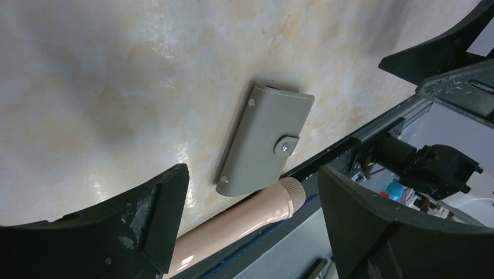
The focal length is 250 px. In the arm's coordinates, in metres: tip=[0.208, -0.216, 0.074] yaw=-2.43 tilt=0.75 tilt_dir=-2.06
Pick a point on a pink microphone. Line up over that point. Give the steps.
Pink microphone: at (266, 208)
Going straight down, the gripper lands at: (196, 128)
Error right in the image ≈ 0.063 m
Error up in the image ≈ -0.127 m
Image right, in the arm's axes = (cos(yaw), sin(yaw)) = (cos(-2.43), sin(-2.43)) = (-0.757, -0.653)
Image up, in the arm's axes = (-sin(yaw), cos(yaw)) = (0.653, -0.757)
Move = error right × image right + error up × image up = 0.063 × (-0.757, -0.653) + (-0.127) × (0.653, -0.757) = (-0.131, 0.055) m
Goal = tip + move = (0.208, -0.216) + (-0.131, 0.055) = (0.077, -0.161) m
Distance to move = √((-0.131)² + 0.055²) = 0.142 m
Already lined up (within 0.02 m)? 0.142 ≥ 0.02, so no
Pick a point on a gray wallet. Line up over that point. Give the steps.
Gray wallet: at (278, 107)
Going straight down, the gripper lands at: (196, 128)
Error right in the image ≈ 0.069 m
Error up in the image ≈ 0.000 m
Image right, in the arm's axes = (cos(yaw), sin(yaw)) = (cos(-2.43), sin(-2.43)) = (-0.757, -0.653)
Image up, in the arm's axes = (-sin(yaw), cos(yaw)) = (0.653, -0.757)
Move = error right × image right + error up × image up = 0.069 × (-0.757, -0.653) + 0.000 × (0.653, -0.757) = (-0.052, -0.045) m
Goal = tip + move = (0.208, -0.216) + (-0.052, -0.045) = (0.156, -0.261) m
Distance to move = √((-0.052)² + (-0.045)²) = 0.069 m
Already lined up (within 0.02 m)? 0.069 ≥ 0.02, so no
